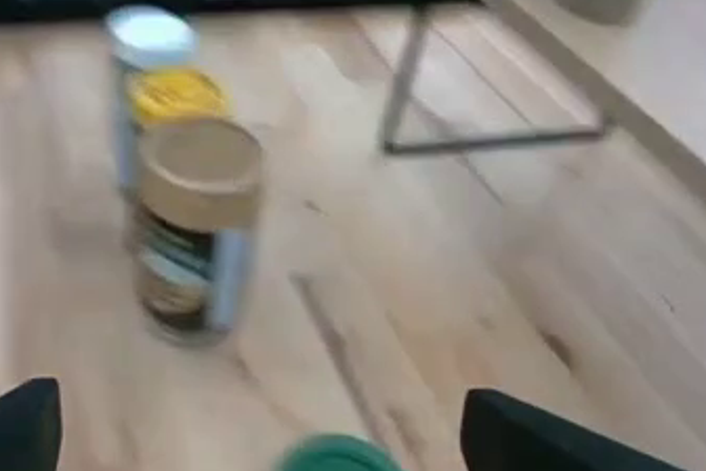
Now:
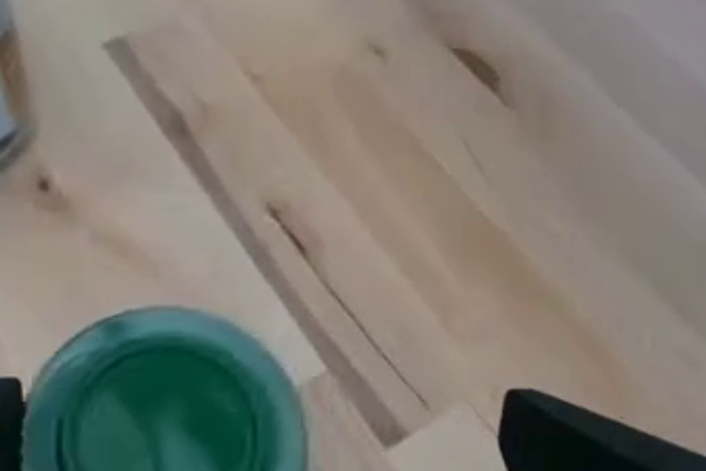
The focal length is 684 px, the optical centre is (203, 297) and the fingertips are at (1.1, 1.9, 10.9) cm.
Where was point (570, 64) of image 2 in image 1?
[631, 362]
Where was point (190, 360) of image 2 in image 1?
[363, 467]
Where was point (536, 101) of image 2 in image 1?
[599, 382]
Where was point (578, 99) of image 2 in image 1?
[634, 388]
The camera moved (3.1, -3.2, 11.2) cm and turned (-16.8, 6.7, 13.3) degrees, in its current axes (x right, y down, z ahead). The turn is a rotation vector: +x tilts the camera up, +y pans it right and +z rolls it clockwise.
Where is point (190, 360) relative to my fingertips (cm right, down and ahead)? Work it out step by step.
Same point in image 1: (363, 467)
Lens distortion: small
Corrected for the turn = (363, 467) rotated by (16.8, -6.7, -13.3) degrees = (289, 233)
Disparity in y = 233 - 360 = -127 px
Pixels from centre = 233 - 297 = -64 px
Depth = (focal length * move down - pixels from centre * move ahead) / disparity = (684 * (-3.2) - (-64) * 11.2) / (-127) = (-2188.8 - (-716.8)) / (-127) = -1472 / (-127) = 11.6 cm
Right of the camera = (x - centre x) * depth / focal length = (190 - 203) * 11.6 / 684 = -0.2 cm
Down from the camera = (y - centre y) * depth / focal length = (360 - 297) * 11.6 / 684 = 1.1 cm
From the fingertips = (right, down, depth) - fingertips = (-0.2, 1.1, 11.6) - (1.1, 1.9, 10.9) = (-1.3, -0.8, 0.7) cm
If I closed now, would that point be between the fingertips? maybe
